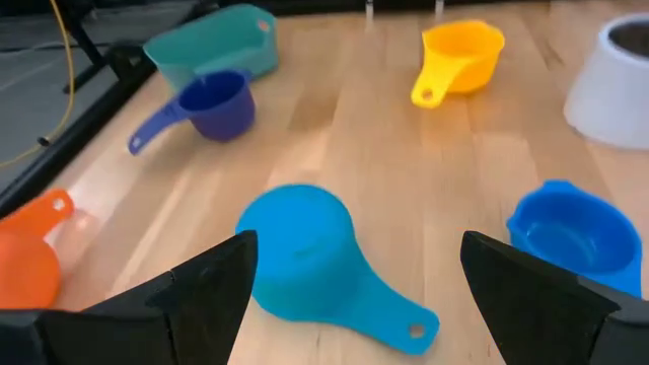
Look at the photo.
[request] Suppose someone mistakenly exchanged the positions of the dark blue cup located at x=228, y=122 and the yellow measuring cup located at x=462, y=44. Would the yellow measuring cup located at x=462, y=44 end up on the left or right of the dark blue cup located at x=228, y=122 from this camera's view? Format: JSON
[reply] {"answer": "left"}
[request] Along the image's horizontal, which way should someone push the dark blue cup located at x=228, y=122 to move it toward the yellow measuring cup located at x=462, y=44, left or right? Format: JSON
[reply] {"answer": "right"}
